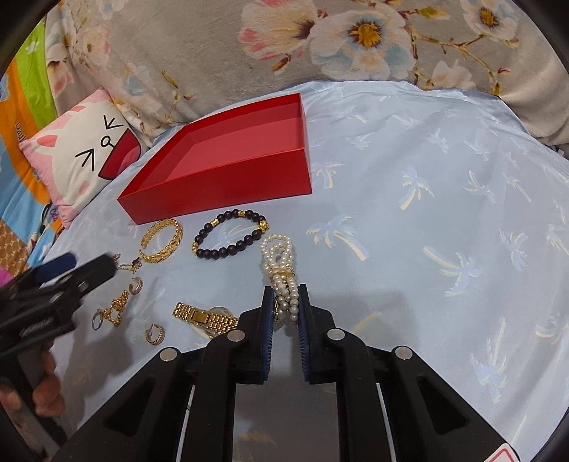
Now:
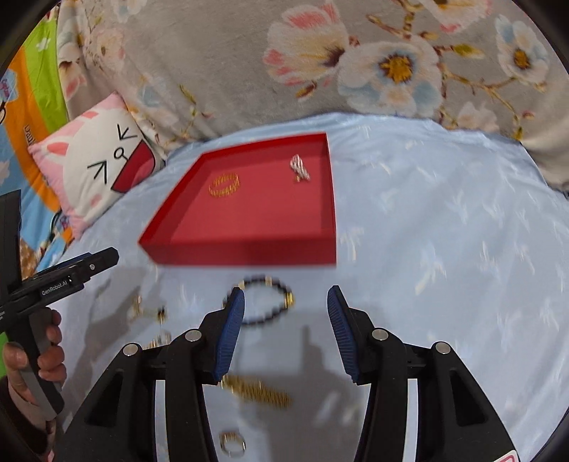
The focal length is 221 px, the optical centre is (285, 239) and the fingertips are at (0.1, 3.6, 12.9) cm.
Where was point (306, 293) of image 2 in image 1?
[280, 217]
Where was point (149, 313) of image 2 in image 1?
[126, 266]
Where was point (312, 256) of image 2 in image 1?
[286, 187]
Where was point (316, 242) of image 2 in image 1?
[288, 166]
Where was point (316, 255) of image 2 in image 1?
[290, 185]
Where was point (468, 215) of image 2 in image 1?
[448, 146]
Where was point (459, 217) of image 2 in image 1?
[439, 147]
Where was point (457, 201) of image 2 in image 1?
[435, 135]
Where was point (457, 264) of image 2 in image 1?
[443, 186]
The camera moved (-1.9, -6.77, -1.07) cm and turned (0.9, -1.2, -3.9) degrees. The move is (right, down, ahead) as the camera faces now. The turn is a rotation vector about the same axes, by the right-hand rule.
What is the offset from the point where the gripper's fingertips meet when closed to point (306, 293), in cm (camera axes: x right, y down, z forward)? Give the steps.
Same point in image 1: (280, 217)
Lens distortion: small
Corrected for the turn = (280, 217) rotated by (-0.9, 1.2, 3.9) degrees = (286, 220)
Disparity in y = 220 - 293 = -73 px
Pixels from centre = 220 - 239 = -19 px
Depth = (focal length * move down - pixels from centre * move ahead) / disparity = (221 * (-6.77) - (-19) * (-1.07)) / (-73) = (-1496.17 - 20.33) / (-73) = -1516.5 / (-73) = 20.8 cm
Right of the camera = (x - centre x) * depth / focal length = (306 - 285) * 20.8 / 221 = 2.0 cm
Down from the camera = (y - centre y) * depth / focal length = (293 - 239) * 20.8 / 221 = 5.1 cm
From the fingertips = (right, down, depth) - fingertips = (2.0, 5.1, 20.8) - (0.1, 3.6, 12.9) = (1.9, 1.5, 7.9) cm
Is that point where the fingertips would close? no
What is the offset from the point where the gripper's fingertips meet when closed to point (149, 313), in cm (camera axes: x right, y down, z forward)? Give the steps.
Same point in image 1: (126, 266)
Lens distortion: too large to triangulate
Depth ~ 21.8 cm
Right of the camera ~ -16.4 cm
Down from the camera ~ 8.9 cm
From the fingertips = (right, down, depth) - fingertips = (-16.4, 8.9, 21.8) - (0.1, 3.6, 12.9) = (-16.5, 5.3, 8.9) cm
Is that point where the fingertips would close? no
